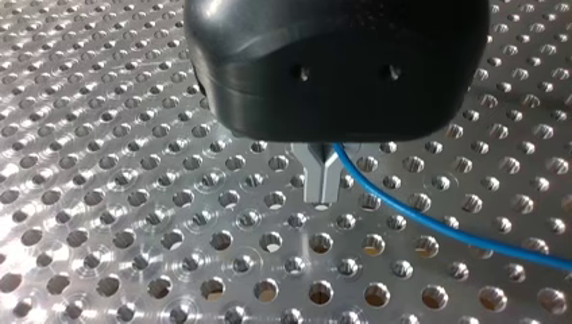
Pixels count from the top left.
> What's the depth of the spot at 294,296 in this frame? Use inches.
5.9 inches
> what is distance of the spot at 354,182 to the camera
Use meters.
0.178 meters
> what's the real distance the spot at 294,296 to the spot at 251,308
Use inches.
0.6 inches
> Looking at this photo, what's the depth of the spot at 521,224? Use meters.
0.162 meters
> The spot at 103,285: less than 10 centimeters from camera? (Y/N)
N
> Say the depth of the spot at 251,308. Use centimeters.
14.9 centimeters
